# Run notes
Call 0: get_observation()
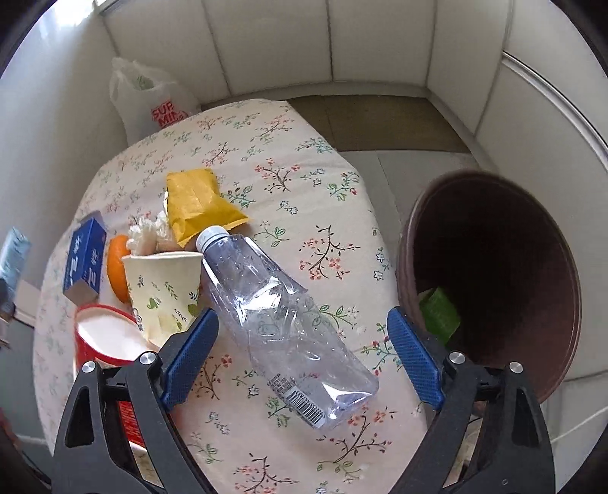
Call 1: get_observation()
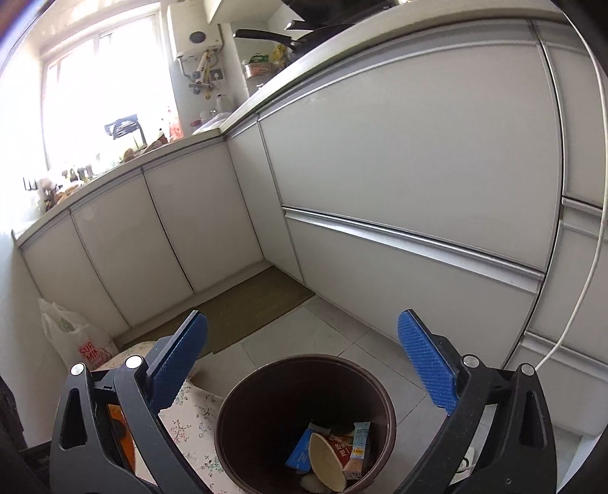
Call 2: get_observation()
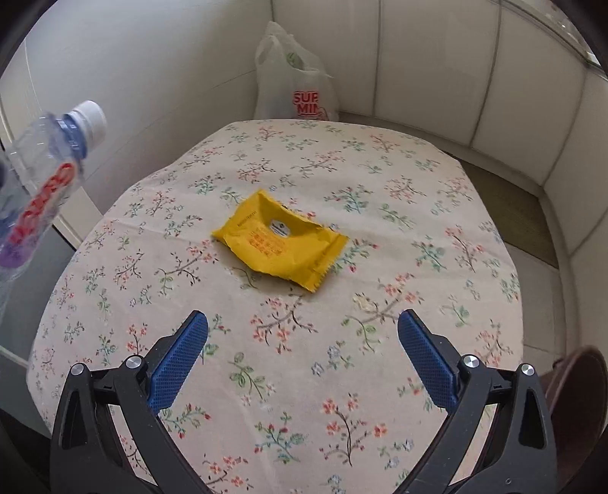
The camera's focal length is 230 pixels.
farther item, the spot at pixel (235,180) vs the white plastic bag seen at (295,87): white plastic bag seen at (295,87)
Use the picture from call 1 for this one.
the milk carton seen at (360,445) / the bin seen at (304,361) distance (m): 0.200
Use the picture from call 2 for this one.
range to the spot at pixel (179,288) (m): 0.212
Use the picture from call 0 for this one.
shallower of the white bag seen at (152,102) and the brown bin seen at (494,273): brown bin
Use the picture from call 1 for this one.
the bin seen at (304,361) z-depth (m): 0.357
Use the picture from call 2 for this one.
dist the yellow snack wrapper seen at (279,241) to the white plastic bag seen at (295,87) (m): 0.643
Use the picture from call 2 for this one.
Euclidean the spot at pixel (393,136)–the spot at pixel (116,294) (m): 0.481
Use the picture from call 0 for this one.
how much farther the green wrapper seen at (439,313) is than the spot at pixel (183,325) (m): 0.231
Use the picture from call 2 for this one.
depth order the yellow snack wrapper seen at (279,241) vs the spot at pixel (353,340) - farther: yellow snack wrapper seen at (279,241)
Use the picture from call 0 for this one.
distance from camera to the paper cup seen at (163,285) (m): 0.145
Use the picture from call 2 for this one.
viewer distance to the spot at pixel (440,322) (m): 0.177
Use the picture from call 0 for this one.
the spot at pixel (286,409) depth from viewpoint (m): 0.151
